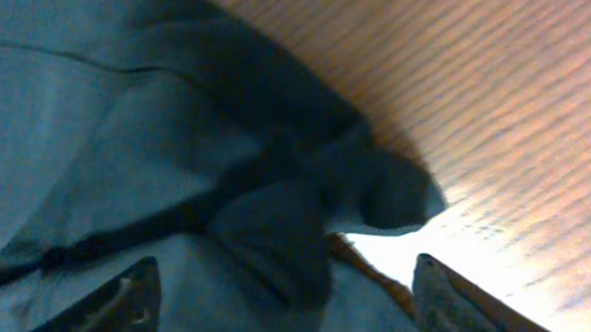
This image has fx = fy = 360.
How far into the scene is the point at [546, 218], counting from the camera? 12.8cm
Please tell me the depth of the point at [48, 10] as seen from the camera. 12.4cm
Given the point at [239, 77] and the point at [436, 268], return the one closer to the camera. the point at [436, 268]
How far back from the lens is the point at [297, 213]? 13.0cm
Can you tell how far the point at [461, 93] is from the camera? 12.1cm
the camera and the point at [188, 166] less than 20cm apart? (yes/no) yes
